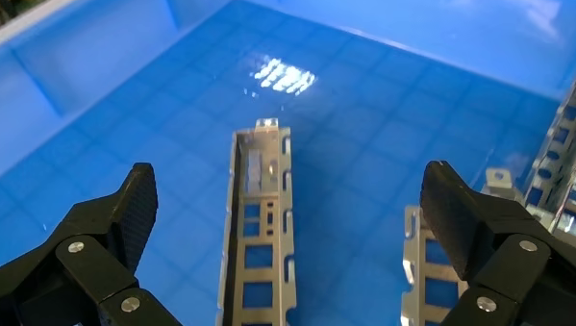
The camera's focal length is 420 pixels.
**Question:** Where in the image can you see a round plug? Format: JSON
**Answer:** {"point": null}

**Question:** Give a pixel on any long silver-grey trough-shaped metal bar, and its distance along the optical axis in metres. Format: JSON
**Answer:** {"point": [258, 236], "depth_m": 0.23}

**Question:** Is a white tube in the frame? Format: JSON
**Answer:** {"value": false}

